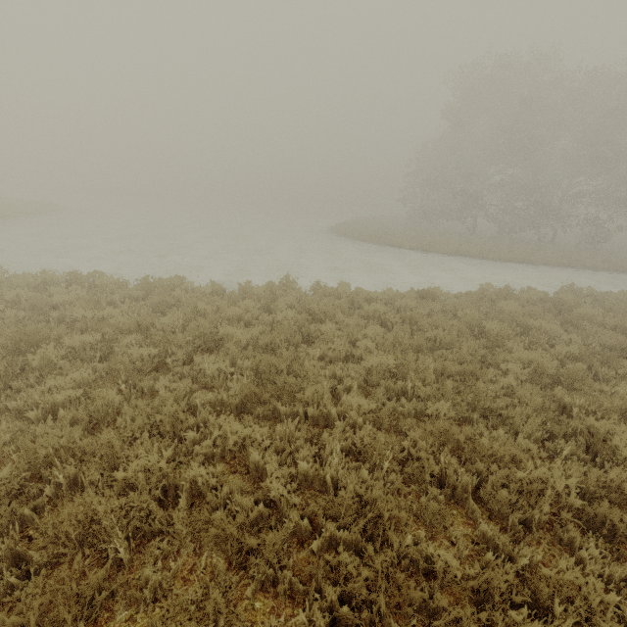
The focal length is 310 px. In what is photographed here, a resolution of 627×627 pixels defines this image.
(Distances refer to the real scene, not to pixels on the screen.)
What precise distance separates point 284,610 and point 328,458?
58.3 inches

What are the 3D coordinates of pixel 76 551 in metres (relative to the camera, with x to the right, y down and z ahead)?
(-2.13, 2.14, 2.82)

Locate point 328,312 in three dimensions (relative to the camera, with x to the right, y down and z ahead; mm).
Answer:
(414, -40, 8555)

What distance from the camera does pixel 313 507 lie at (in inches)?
139

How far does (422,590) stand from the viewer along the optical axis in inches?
122

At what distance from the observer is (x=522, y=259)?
909 inches

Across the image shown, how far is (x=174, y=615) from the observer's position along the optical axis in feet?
8.57

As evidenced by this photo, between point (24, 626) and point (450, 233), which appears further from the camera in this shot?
point (450, 233)

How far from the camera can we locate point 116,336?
262 inches

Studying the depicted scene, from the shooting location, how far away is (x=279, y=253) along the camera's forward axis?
2045 cm

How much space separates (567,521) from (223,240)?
23202mm

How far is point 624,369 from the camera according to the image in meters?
6.97

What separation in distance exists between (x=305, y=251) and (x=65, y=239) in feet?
48.2

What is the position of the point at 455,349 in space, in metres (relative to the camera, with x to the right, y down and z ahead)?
(3.22, 0.81, 7.13)

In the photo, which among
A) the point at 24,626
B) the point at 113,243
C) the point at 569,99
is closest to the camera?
the point at 24,626

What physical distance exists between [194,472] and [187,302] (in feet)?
20.4

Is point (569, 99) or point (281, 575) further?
point (569, 99)

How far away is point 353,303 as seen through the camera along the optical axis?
10.4 meters

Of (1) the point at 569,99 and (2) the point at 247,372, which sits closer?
(2) the point at 247,372

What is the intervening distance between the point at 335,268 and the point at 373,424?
514 inches

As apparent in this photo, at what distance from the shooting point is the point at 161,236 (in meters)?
22.7

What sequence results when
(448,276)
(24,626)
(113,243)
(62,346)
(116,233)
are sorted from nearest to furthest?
(24,626)
(62,346)
(448,276)
(113,243)
(116,233)

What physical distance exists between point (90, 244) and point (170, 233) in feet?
21.6
